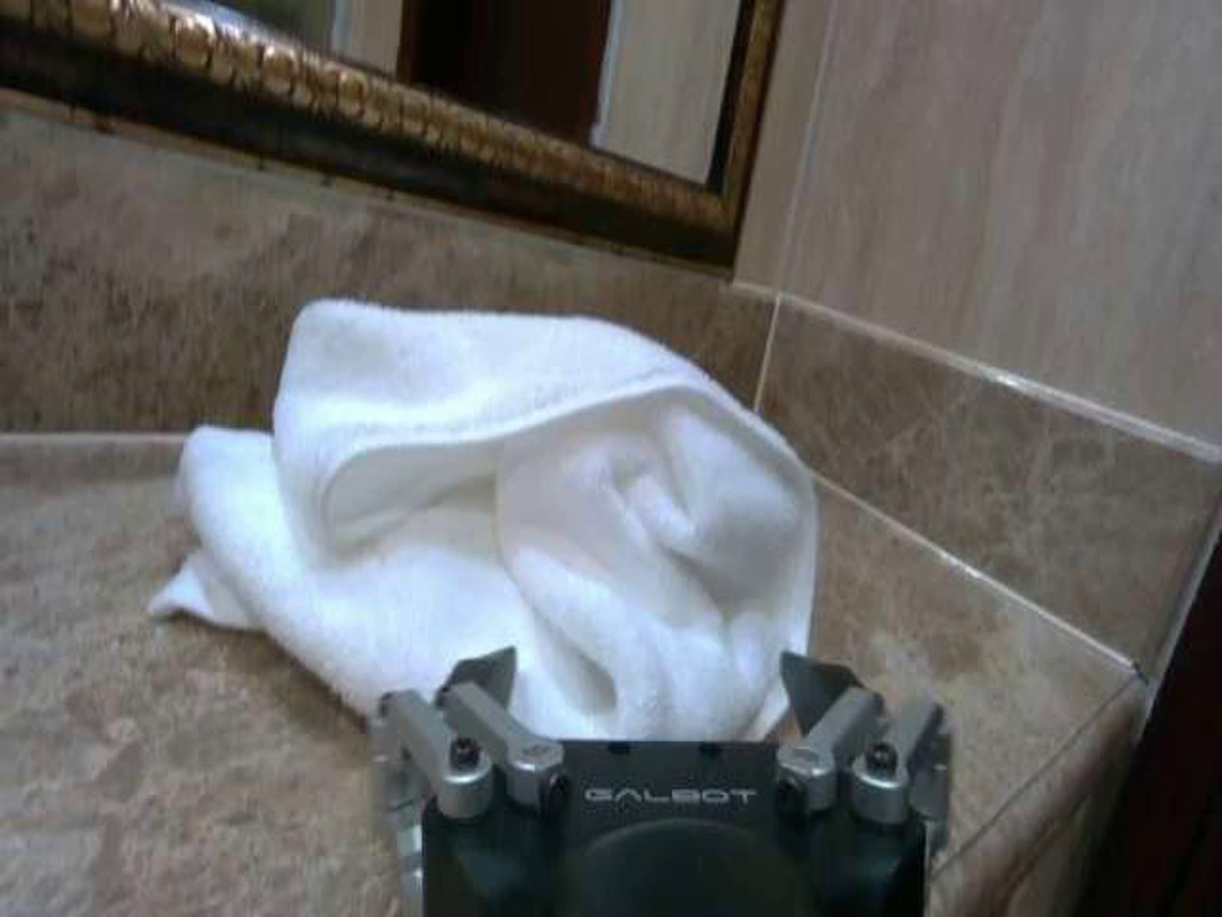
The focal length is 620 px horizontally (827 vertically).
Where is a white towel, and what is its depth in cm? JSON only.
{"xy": [472, 482], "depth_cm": 24.4}
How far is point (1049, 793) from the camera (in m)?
0.277
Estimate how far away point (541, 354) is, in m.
0.268
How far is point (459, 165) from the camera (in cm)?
39.3
